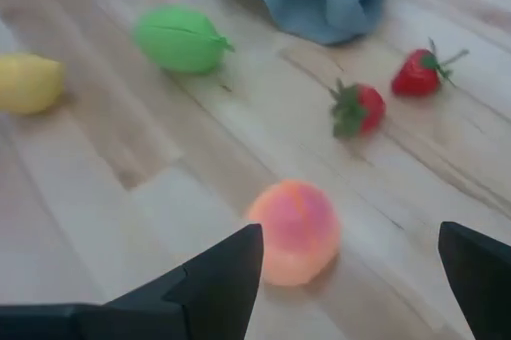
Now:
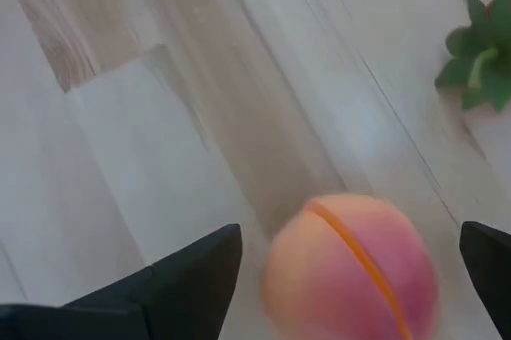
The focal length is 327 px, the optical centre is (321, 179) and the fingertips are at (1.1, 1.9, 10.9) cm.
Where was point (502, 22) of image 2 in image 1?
[347, 97]
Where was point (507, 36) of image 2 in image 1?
[351, 101]
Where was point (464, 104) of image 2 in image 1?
[348, 138]
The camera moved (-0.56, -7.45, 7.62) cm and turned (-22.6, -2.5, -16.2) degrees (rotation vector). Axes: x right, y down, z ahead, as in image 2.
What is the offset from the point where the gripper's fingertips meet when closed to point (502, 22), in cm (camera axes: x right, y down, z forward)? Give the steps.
In image 1: (347, 97)
Lens distortion: small
Without the rotation = (347, 97) rotated by (22.6, 2.5, 16.2) degrees = (415, -47)
Disparity in x = 415 − 502 = -87 px
Pixels from centre = 415 − 321 = 94 px
Depth = (focal length × move right − pixels from centre × move ahead) ÷ disparity = (327 × (-0.56) − 94 × 7.62) ÷ (-87) = (-183.12 − 716.28) ÷ (-87) = -899.4 ÷ (-87) = 10.3 cm
Right of the camera = (x − centre x) × depth ÷ focal length = (502 − 321) × 10.3 ÷ 327 = 5.7 cm
Down from the camera = (y − centre y) × depth ÷ focal length = (22 − 179) × 10.3 ÷ 327 = -4.9 cm
From the fingertips = (right, down, depth) − fingertips = (5.7, -4.9, 10.3) − (1.1, 1.9, 10.9) = (4.6, -6.8, -0.6) cm
Is that point where the fingertips would close? no
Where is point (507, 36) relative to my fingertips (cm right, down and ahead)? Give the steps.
In image 1: (351, 101)
Lens distortion: small
Without the rotation = (351, 101) rotated by (22.6, 2.5, 16.2) degrees = (418, -40)
Disparity in x = 418 − 507 = -89 px
Pixels from centre = 418 − 321 = 97 px
Depth = (focal length × move right − pixels from centre × move ahead) ÷ disparity = (327 × (-0.56) − 97 × 7.62) ÷ (-89) = (-183.12 − 739.14) ÷ (-89) = -922.26 ÷ (-89) = 10.4 cm
Right of the camera = (x − centre x) × depth ÷ focal length = (507 − 321) × 10.4 ÷ 327 = 5.9 cm
Down from the camera = (y − centre y) × depth ÷ focal length = (36 − 179) × 10.4 ÷ 327 = -4.5 cm
From the fingertips = (right, down, depth) − fingertips = (5.9, -4.5, 10.4) − (1.1, 1.9, 10.9) = (4.8, -6.4, -0.5) cm
Is that point where the fingertips would close? no
